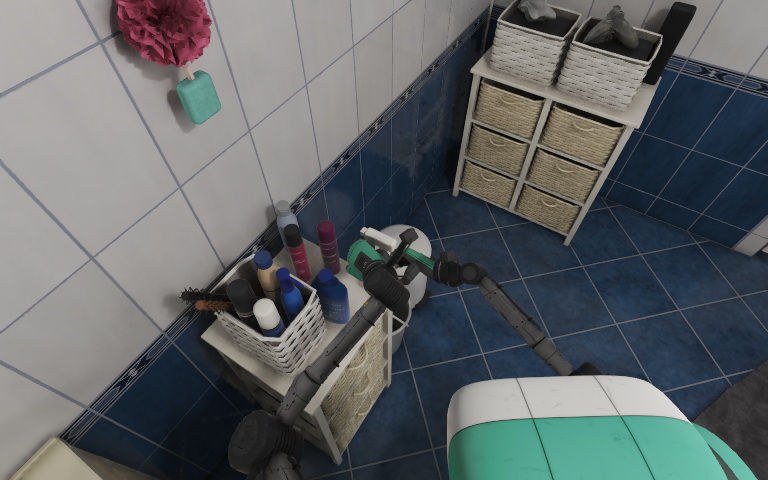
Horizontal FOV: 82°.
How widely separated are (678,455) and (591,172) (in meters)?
1.613

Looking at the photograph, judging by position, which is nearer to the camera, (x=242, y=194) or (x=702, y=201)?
(x=242, y=194)

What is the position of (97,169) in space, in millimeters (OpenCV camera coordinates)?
(-460, -113, 708)

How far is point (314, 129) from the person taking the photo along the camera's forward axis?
1.184 m

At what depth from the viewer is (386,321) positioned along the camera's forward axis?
4.141 ft

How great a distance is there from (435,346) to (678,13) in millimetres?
1454

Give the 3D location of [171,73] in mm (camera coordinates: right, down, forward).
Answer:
(-359, -282, 747)

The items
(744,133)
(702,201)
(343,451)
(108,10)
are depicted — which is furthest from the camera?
(702,201)

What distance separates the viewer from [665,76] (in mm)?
1747

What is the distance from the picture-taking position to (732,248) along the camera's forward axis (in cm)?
210.2

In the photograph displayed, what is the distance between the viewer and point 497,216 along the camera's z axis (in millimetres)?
2232

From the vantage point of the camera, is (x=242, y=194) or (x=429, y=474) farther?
(x=429, y=474)

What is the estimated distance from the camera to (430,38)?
61.09 inches

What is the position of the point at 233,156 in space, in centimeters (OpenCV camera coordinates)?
(-32.8, -18.2, 96.2)

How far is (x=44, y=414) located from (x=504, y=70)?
1.705m

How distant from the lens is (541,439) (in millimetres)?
363

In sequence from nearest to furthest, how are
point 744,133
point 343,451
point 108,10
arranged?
point 108,10
point 343,451
point 744,133

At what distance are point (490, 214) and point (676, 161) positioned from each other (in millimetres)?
837

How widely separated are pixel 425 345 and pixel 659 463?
1507 millimetres

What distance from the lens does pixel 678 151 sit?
1923 millimetres

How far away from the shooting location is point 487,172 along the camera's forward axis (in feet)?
6.832

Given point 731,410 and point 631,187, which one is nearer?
point 731,410

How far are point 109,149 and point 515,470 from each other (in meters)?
0.733
